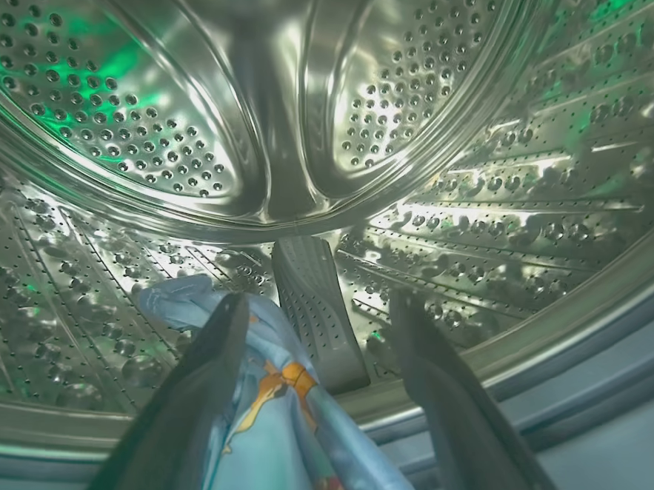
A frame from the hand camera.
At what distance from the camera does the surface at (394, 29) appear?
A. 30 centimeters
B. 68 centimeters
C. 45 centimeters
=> A
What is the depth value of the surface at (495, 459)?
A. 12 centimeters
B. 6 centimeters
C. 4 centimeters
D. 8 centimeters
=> B
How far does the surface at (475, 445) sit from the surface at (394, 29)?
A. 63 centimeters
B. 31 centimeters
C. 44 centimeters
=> B
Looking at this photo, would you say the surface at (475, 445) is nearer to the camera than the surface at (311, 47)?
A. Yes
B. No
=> A
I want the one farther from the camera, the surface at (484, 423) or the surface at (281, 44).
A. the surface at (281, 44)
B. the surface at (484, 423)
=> A
